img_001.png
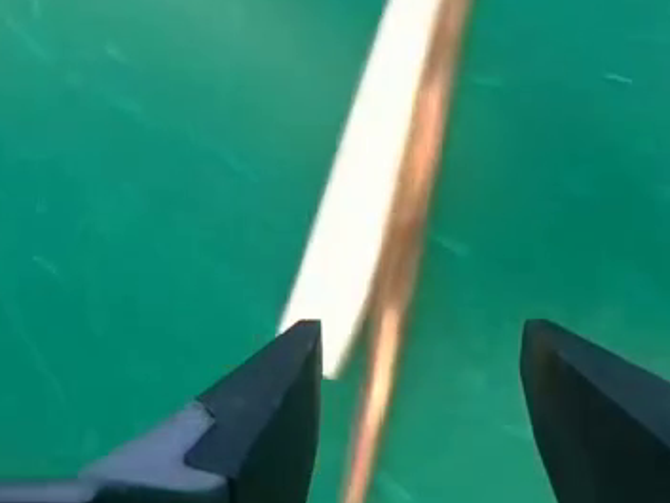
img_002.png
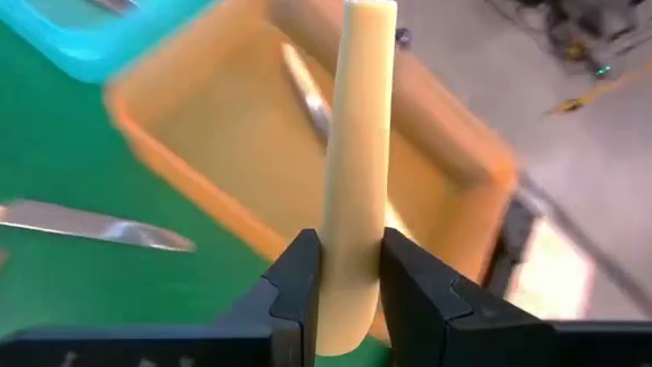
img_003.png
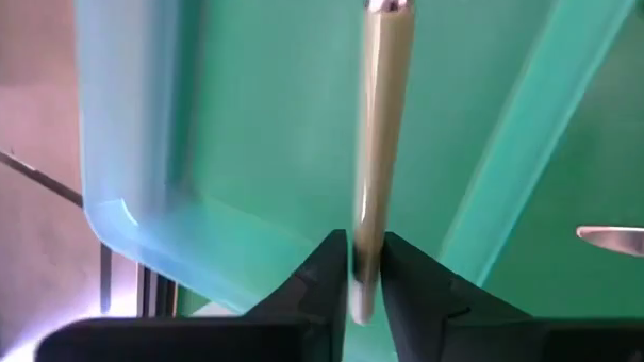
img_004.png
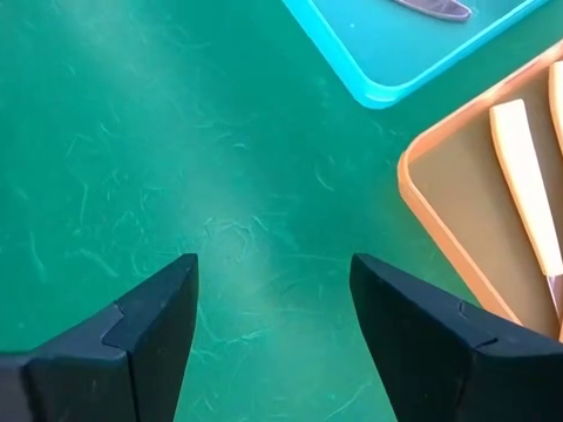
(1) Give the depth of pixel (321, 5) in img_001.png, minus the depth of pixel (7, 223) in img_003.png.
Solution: -2037 millimetres
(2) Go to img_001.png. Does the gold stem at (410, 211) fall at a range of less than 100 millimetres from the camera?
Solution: No
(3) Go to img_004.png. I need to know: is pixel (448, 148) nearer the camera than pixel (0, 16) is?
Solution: Yes
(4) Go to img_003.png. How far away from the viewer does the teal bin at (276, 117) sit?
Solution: Around 193 millimetres
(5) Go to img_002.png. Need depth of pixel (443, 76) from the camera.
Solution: Around 1752 millimetres
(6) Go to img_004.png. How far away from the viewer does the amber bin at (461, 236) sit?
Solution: Around 261 millimetres
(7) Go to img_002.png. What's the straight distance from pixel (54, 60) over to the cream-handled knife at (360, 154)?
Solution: Around 251 millimetres
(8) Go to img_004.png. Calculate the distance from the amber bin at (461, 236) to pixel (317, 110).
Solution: Around 129 millimetres
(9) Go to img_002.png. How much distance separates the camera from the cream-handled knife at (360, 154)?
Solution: Around 94 millimetres
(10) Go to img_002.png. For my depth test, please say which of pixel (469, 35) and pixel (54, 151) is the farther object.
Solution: Pixel (469, 35)
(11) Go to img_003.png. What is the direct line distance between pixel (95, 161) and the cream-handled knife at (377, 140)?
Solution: Around 173 millimetres
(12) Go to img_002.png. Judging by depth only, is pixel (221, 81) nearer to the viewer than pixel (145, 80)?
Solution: No
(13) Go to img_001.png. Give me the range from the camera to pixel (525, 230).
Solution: Around 159 millimetres
